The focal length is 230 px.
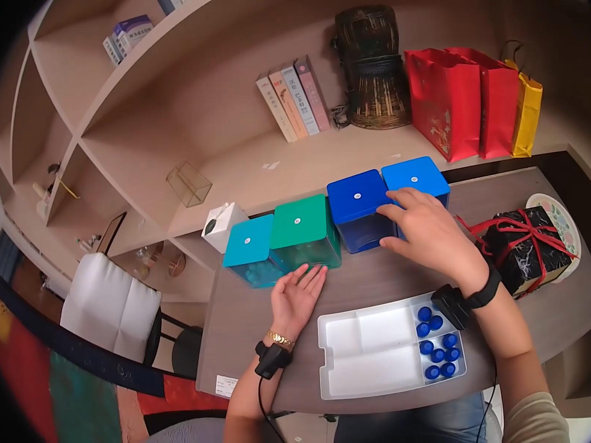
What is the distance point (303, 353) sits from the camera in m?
0.373

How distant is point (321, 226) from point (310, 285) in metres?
0.135

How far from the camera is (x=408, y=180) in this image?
1.358 ft

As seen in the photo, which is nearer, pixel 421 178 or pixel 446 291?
pixel 446 291

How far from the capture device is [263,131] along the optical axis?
0.835 meters

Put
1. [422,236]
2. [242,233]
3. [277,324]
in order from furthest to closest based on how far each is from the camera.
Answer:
[242,233], [277,324], [422,236]

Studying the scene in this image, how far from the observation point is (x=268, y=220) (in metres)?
0.507

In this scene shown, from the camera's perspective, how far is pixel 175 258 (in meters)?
1.468

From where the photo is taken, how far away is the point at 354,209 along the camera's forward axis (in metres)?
0.432

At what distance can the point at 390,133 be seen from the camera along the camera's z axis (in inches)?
24.11

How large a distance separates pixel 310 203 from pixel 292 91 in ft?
1.375

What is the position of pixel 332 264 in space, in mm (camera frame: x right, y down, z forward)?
(81, 97, 500)

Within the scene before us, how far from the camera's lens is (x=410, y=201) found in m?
0.290

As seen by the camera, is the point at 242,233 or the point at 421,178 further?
the point at 242,233

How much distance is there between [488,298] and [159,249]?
5.006 feet

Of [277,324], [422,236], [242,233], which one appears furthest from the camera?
[242,233]

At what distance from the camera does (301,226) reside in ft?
1.509

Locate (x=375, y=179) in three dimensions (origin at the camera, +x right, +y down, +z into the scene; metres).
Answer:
(0.168, -0.089, 0.452)

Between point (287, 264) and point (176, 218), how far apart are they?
55.4 centimetres

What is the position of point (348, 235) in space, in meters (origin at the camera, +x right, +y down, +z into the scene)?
(0.123, 0.032, 0.523)

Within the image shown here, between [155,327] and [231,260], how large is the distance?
0.579m

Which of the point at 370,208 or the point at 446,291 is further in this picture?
the point at 370,208

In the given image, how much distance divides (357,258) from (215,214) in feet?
1.347
